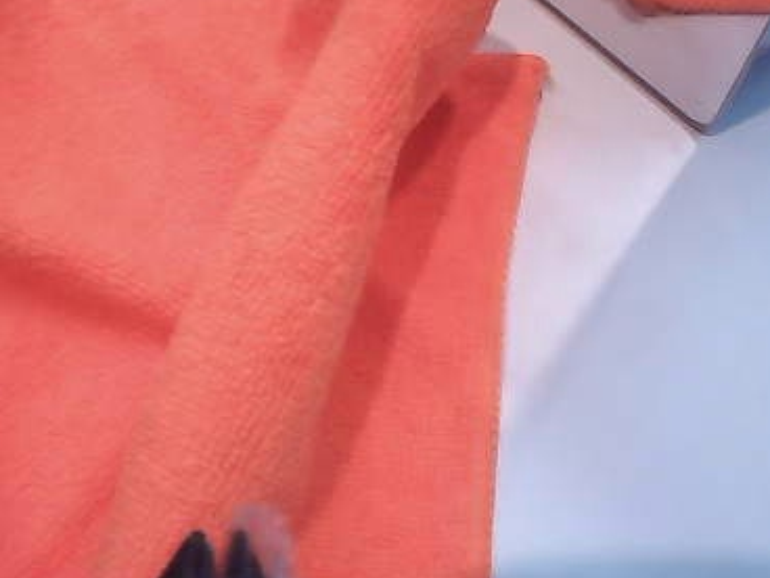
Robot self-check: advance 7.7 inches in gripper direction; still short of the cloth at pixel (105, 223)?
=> no
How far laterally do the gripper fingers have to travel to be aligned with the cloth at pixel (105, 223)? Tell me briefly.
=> It comes to 1.9 inches left.
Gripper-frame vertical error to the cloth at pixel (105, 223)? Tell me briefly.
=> Move 2.2 inches down.
